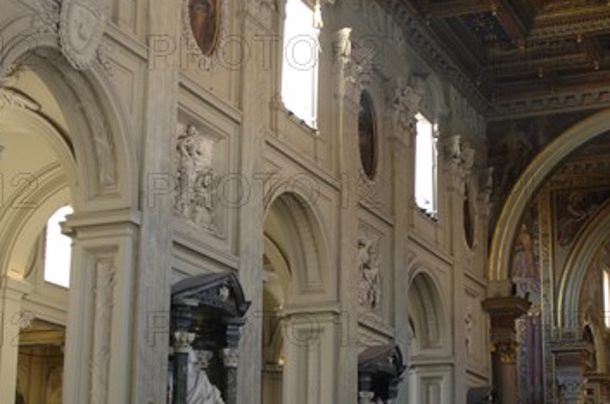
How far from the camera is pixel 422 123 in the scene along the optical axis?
25.8 metres

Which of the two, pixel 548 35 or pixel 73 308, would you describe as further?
pixel 548 35

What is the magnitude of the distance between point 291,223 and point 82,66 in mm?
6597

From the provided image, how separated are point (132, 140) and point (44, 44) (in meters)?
1.88

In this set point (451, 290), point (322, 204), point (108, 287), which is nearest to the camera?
point (108, 287)

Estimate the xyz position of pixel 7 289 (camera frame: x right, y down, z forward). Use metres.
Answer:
(-4.65, 1.37, 20.36)

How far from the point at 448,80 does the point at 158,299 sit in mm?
13341

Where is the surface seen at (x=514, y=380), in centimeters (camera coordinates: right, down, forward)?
(455, 389, 2820)

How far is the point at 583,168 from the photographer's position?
3338 centimetres

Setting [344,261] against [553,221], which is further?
[553,221]

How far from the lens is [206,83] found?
1700 cm

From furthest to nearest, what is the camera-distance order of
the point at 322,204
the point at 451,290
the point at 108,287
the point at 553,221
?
the point at 553,221, the point at 451,290, the point at 322,204, the point at 108,287

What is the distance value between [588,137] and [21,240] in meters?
13.1

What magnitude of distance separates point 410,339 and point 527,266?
11.6 m

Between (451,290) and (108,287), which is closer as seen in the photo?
(108,287)

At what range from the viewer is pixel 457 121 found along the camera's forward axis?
2745cm

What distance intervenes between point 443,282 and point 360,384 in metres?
5.39

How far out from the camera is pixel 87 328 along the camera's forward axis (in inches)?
594

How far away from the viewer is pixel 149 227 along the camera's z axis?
15233 mm

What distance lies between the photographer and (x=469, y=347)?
27.0 m

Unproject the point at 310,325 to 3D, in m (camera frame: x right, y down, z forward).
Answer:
(0.08, 1.95, 20.44)

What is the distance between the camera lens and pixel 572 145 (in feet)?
92.4

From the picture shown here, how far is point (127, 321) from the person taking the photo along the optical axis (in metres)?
14.9
